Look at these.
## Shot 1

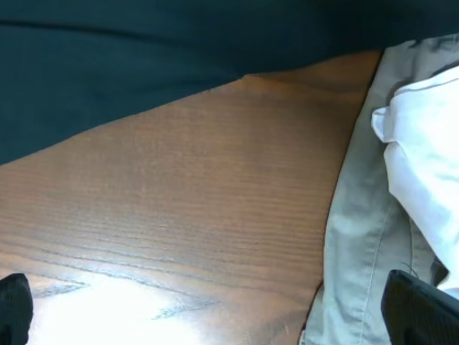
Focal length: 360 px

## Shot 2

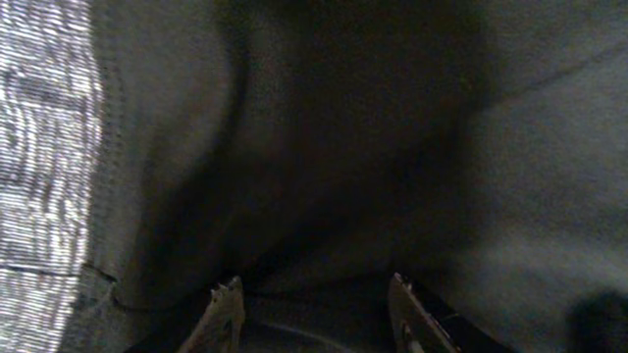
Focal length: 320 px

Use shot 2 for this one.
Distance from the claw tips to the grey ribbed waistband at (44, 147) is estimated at 86mm.
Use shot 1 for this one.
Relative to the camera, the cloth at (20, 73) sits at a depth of 322mm.
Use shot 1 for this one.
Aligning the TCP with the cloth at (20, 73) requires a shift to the left.
